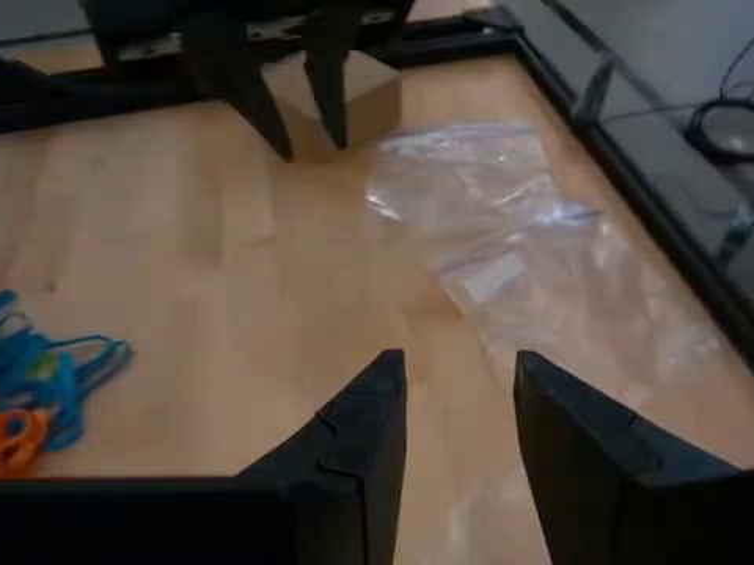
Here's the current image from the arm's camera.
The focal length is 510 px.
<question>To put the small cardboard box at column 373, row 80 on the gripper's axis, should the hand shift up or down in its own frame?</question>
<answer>up</answer>
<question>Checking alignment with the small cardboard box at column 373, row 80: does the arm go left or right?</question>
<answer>left</answer>
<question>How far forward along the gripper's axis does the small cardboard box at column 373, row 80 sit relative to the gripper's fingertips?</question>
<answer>41.8 centimetres</answer>
